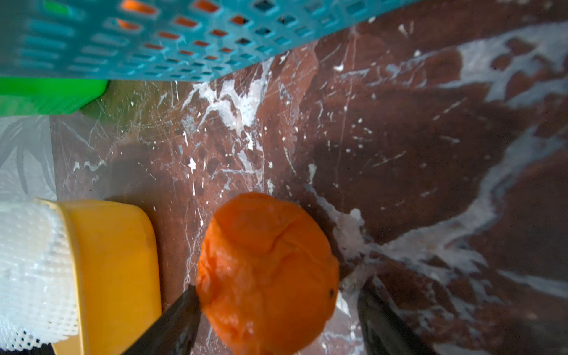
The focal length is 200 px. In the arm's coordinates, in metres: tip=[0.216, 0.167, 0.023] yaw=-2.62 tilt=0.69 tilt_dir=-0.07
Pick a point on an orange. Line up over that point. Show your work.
Orange: pixel (269, 266)
Where the gripper would land: (278, 292)
Error right in the image ≈ 0.004 m
Error up in the image ≈ 0.019 m
Image right, in the arm's axes = (cos(yaw), sin(yaw)) = (cos(-2.62), sin(-2.62)) = (-0.867, -0.498)
Image up, in the arm's axes = (-sin(yaw), cos(yaw)) = (0.498, -0.867)
Move = error right × image right + error up × image up = 0.004 × (-0.867, -0.498) + 0.019 × (0.498, -0.867) = (0.006, -0.018) m
Goal = tip + move = (0.216, 0.167) + (0.006, -0.018) = (0.222, 0.149) m
Distance to move = √(0.006² + (-0.018)²) = 0.019 m
Lined up before moving (within 0.02 m)? 0.019 < 0.02, so yes
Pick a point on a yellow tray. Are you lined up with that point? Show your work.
Yellow tray: pixel (109, 231)
Where the gripper would land: (278, 292)
Error right in the image ≈ -0.169 m
Error up in the image ≈ -0.002 m
Image right, in the arm's axes = (cos(yaw), sin(yaw)) = (cos(-2.62), sin(-2.62)) = (-0.867, -0.498)
Image up, in the arm's axes = (-sin(yaw), cos(yaw)) = (0.498, -0.867)
Move = error right × image right + error up × image up = -0.169 × (-0.867, -0.498) + (-0.002) × (0.498, -0.867) = (0.146, 0.086) m
Goal = tip + move = (0.216, 0.167) + (0.146, 0.086) = (0.362, 0.253) m
Distance to move = √(0.146² + 0.086²) = 0.169 m
Lined up (within 0.02 m)? 0.169 ≥ 0.02, so no
